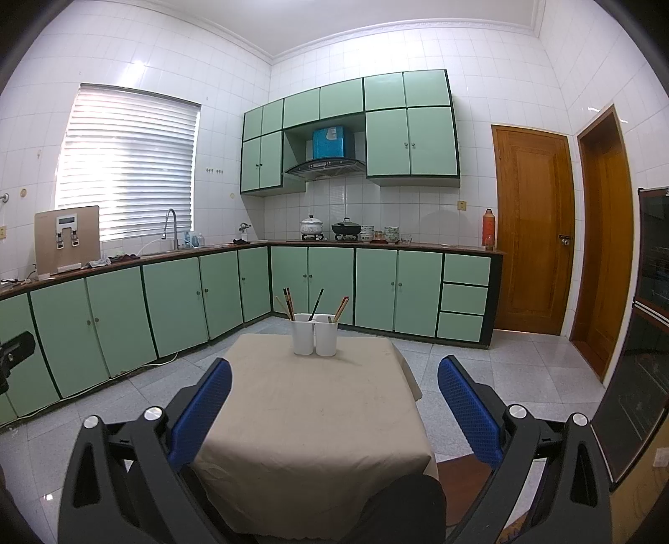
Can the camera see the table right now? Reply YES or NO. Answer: YES
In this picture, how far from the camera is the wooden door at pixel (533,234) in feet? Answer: It's 6.1ft away.
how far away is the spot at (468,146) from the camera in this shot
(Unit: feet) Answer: It's about 6.5ft away.
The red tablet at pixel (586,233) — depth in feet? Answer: I can't tell, because I don't see any red tablet.
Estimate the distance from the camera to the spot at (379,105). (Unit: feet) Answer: I'd say 6.1ft.
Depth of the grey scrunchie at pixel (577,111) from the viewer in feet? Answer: I don't see any grey scrunchie in this image.
